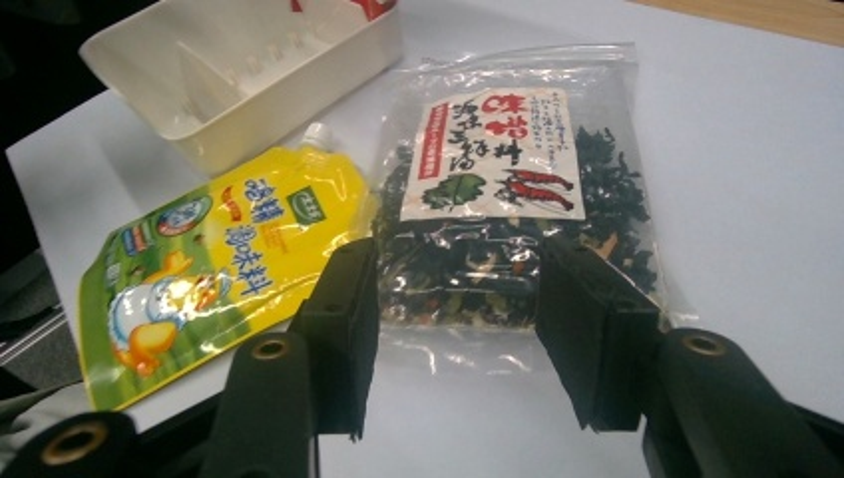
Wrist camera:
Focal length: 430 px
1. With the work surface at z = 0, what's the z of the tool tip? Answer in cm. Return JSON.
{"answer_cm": 12.4}
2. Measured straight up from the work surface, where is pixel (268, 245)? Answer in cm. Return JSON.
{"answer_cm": 1.6}
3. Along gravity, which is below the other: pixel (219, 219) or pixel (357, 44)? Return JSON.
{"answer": "pixel (219, 219)"}
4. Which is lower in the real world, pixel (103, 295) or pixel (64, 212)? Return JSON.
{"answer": "pixel (64, 212)"}
